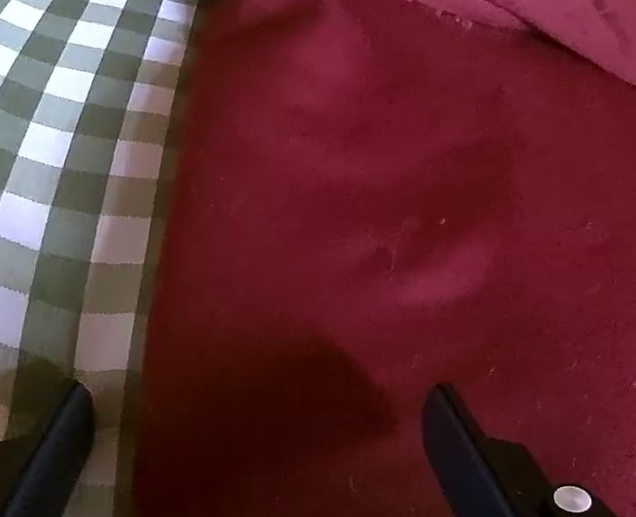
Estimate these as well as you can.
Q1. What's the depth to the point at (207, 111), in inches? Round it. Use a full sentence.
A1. From where the picture was taken, the point at (207, 111) is about 7 in away.

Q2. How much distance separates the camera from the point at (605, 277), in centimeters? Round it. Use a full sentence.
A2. The point at (605, 277) sits 21 cm from the camera.

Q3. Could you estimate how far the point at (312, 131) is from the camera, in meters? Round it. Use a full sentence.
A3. The camera is separated from the point at (312, 131) by 0.20 m.

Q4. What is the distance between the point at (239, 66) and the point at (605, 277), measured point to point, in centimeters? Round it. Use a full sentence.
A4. As the crow flies, the point at (239, 66) to the point at (605, 277) is 17 cm.

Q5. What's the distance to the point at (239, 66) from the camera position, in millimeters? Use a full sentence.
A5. Relative to the camera, the point at (239, 66) sits at a depth of 202 mm.

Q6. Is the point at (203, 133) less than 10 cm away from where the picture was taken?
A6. no

